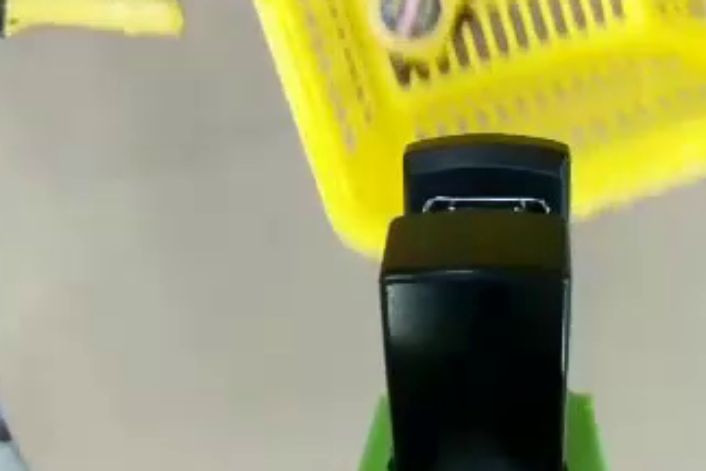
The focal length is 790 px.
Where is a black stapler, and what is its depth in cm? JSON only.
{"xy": [476, 463], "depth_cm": 12.5}
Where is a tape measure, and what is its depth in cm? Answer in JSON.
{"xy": [410, 7], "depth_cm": 47.8}
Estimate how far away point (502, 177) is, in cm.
14.6
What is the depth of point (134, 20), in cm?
47.8
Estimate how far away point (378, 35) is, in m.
0.482
